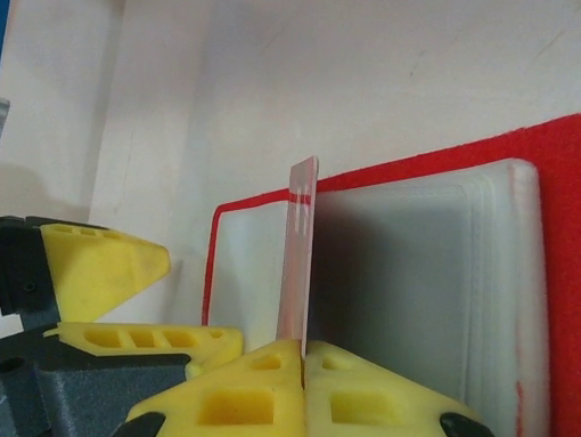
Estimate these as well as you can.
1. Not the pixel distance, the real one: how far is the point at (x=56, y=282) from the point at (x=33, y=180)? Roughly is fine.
0.46 m
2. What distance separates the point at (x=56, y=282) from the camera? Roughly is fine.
0.21 m
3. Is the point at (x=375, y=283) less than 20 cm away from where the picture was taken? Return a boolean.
True
